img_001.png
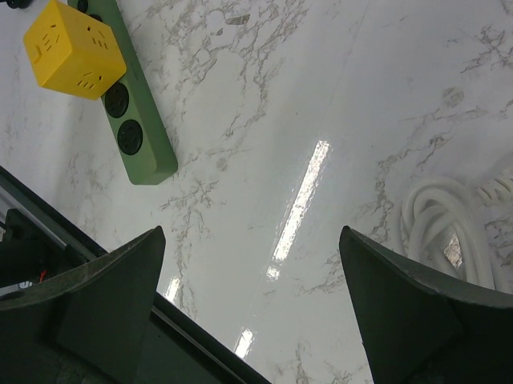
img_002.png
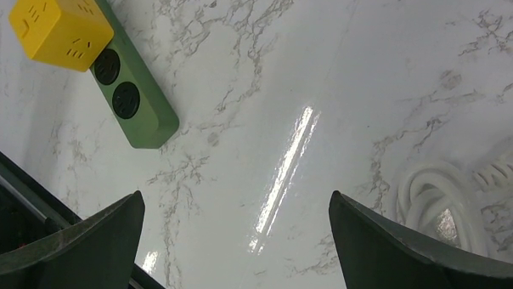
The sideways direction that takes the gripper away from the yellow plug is right.
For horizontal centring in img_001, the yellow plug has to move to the right.
